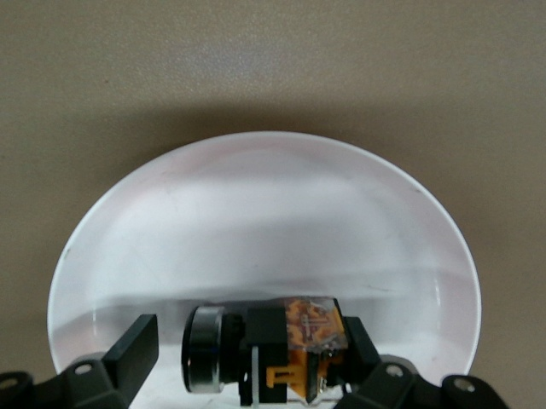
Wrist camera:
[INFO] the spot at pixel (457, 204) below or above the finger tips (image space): above
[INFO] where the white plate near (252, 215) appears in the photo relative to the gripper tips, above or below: above
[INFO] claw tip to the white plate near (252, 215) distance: 0.059 m
